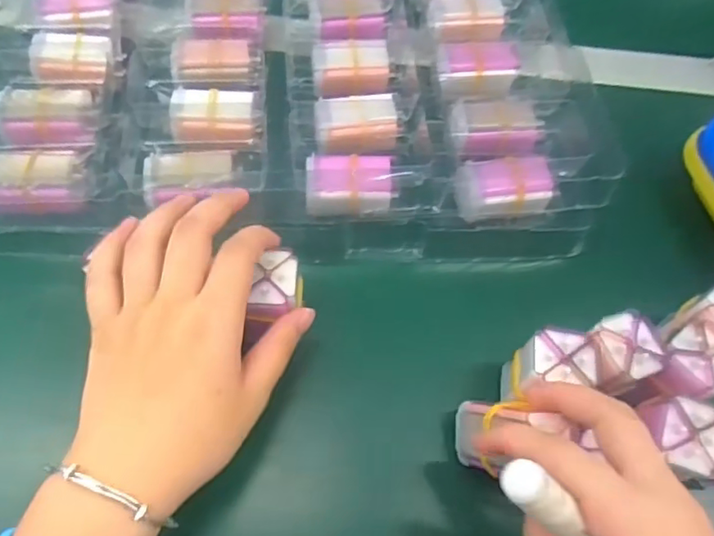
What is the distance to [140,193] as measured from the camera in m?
0.356

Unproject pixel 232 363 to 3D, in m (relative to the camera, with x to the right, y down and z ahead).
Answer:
(-0.058, 0.044, 0.264)

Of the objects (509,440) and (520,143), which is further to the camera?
(520,143)

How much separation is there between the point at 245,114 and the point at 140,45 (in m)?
0.098

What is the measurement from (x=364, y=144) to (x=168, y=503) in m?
0.253

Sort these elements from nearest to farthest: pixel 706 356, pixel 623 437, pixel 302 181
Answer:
pixel 623 437 → pixel 706 356 → pixel 302 181

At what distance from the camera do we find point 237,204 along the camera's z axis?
11.94 inches

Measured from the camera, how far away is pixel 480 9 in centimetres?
44.4

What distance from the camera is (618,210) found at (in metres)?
0.428

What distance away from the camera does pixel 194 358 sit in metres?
0.250

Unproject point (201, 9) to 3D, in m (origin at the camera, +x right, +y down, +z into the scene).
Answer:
(-0.116, -0.194, 0.427)

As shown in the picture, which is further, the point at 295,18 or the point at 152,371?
the point at 295,18

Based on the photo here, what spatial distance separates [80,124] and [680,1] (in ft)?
2.023

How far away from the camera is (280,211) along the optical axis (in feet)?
1.241

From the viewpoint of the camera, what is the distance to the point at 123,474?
0.762 feet

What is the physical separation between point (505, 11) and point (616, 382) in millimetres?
298

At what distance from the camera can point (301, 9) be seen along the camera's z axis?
435 millimetres

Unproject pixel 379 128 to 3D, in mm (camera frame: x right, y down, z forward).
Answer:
(15, -95, 391)

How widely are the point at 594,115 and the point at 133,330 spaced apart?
296 millimetres

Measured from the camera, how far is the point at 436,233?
370 millimetres

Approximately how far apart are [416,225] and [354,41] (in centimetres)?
15.4

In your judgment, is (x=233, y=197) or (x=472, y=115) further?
(x=472, y=115)

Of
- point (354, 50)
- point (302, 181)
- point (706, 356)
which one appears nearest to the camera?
point (706, 356)
